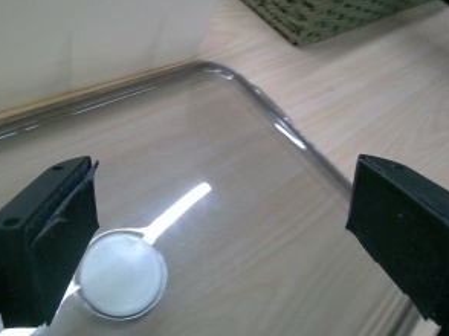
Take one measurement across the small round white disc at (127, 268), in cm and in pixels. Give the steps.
Physical size ≈ 3.4 cm
Endpoints: (90, 306), (150, 246)
Size in the image = √((150 − 90)² + (306 − 246)²) = 85 px
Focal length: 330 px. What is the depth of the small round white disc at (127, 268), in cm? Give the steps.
Distance from the camera = focal length × physical size / size in the image = 330 × 3.4 / 85 = 13.2 cm
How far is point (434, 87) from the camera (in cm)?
33.1
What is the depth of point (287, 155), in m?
0.22
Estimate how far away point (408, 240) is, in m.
0.07
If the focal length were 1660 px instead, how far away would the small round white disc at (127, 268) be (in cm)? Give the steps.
Distance from the camera = focal length × physical size / size in the image = 1660 × 3.4 / 85 = 66.4 cm
